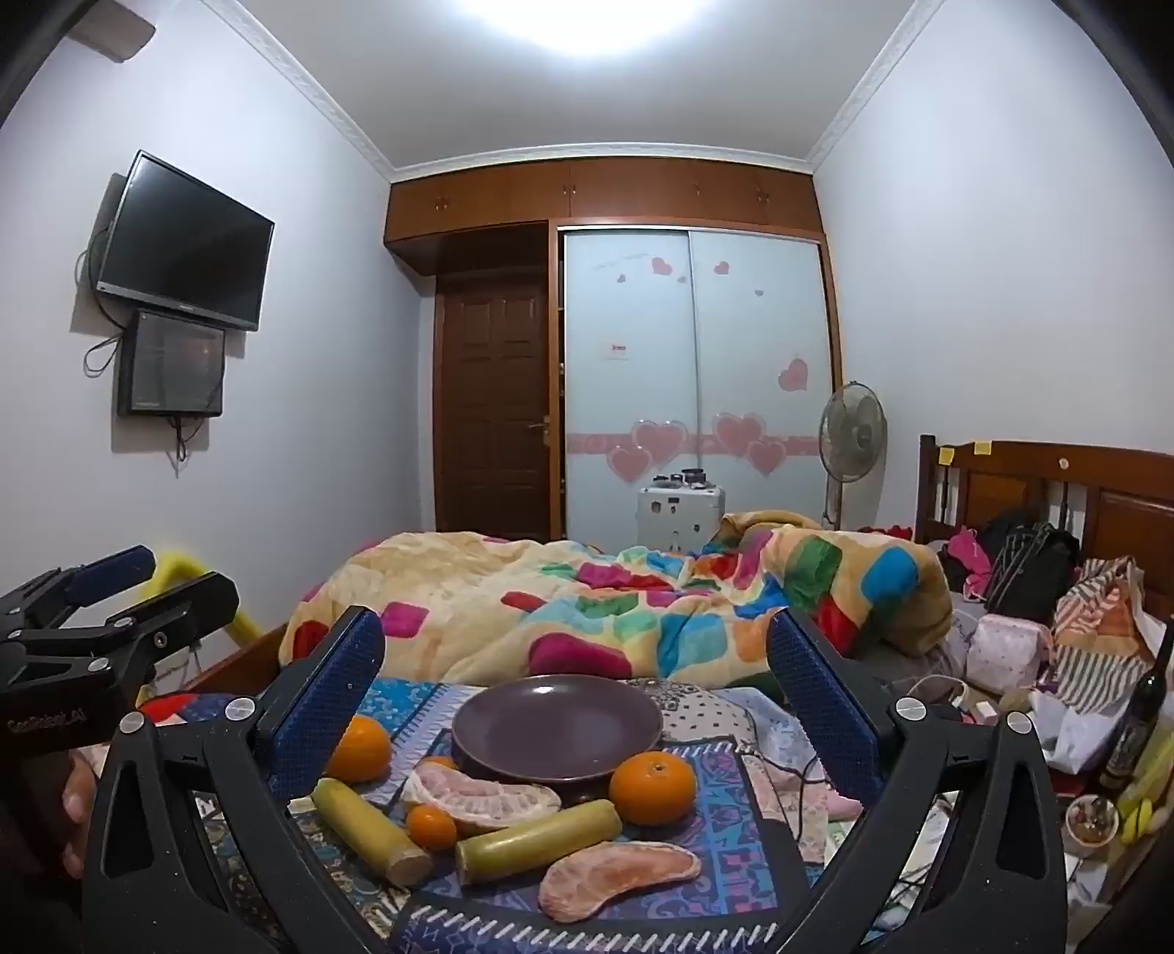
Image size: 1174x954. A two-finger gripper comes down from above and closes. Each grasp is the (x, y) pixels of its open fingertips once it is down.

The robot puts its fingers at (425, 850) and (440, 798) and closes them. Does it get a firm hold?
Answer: Yes

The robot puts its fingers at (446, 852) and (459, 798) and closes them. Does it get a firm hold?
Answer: No

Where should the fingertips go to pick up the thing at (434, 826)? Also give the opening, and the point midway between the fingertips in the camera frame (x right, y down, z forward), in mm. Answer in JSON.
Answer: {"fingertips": [[423, 840], [437, 804]], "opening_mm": 41, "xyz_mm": [-92, 216, 223]}

